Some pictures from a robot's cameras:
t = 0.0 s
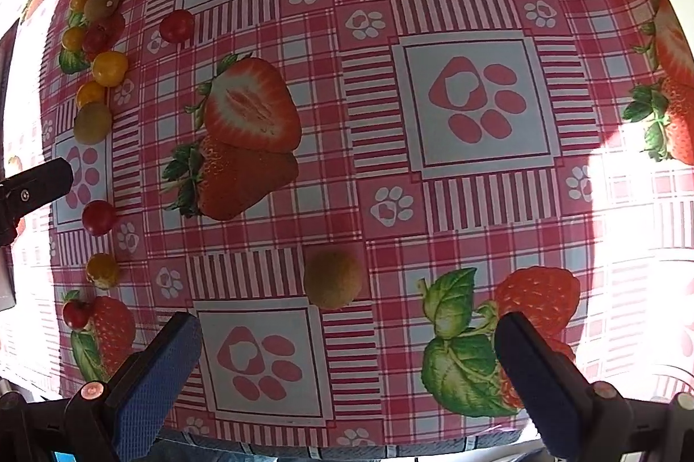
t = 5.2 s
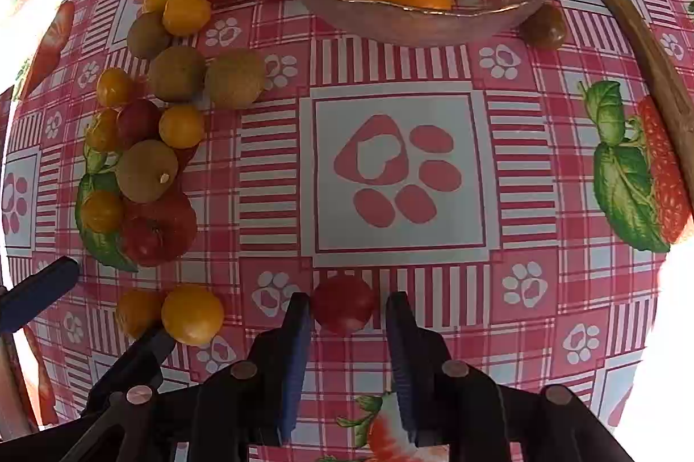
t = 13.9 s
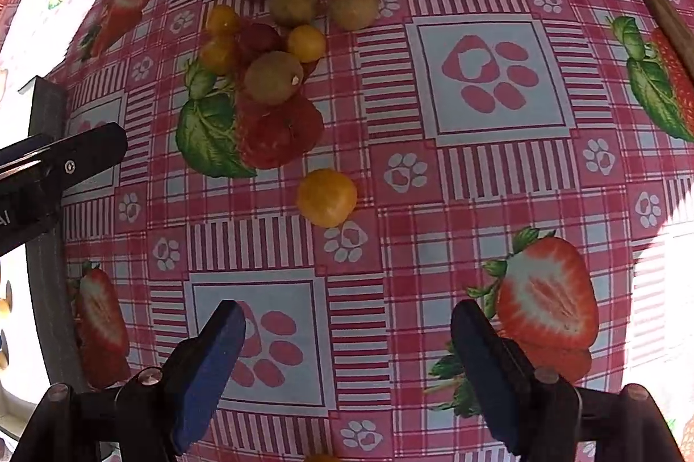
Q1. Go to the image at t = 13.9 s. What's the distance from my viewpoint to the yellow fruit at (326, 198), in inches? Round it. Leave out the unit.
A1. 5

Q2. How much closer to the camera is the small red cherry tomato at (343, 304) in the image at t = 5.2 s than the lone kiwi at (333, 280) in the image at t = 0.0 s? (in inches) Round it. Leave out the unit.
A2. 1

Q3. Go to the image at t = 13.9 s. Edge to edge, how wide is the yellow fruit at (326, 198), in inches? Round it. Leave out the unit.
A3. 1

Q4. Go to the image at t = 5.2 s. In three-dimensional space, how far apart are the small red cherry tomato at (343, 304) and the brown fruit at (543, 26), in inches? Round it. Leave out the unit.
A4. 5

